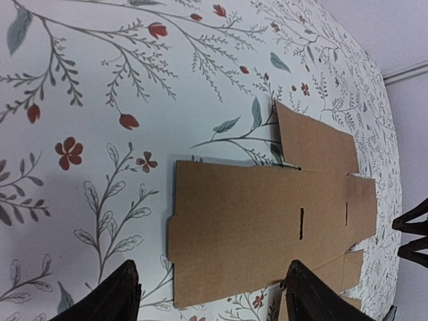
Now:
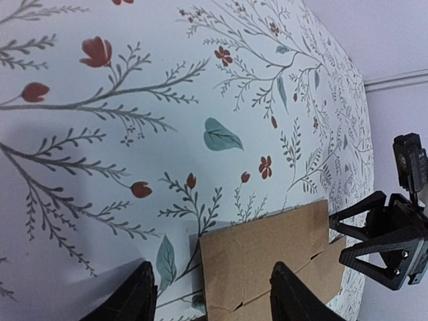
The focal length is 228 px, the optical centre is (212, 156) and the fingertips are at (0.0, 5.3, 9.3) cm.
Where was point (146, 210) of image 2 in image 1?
[246, 80]
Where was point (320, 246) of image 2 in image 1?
[352, 170]
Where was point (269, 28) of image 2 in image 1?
[298, 18]
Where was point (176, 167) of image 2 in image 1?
[259, 66]
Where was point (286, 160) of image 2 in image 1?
[318, 92]
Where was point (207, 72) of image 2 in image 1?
[268, 32]
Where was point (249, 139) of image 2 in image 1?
[293, 70]
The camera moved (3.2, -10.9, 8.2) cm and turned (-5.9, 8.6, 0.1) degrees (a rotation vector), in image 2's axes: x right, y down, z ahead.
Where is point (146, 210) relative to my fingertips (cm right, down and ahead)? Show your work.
In image 1: (246, 80)
Lens distortion: too large to triangulate
Depth ~ 9.8 cm
Right of the camera ~ -3.0 cm
Down from the camera ~ 2.4 cm
From the fingertips = (right, down, depth) - fingertips = (-3.0, 2.4, 9.8) - (0.0, 5.3, 9.3) = (-3.0, -2.9, 0.5) cm
Is that point where the fingertips would close? no
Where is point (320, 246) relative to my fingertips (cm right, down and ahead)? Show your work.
In image 1: (352, 170)
Lens distortion: too large to triangulate
Depth ~ 21.7 cm
Right of the camera ~ 11.9 cm
Down from the camera ~ 9.8 cm
From the fingertips = (right, down, depth) - fingertips = (11.9, 9.8, 21.7) - (0.0, 5.3, 9.3) = (11.9, 4.5, 12.4) cm
Is that point where the fingertips would close? no
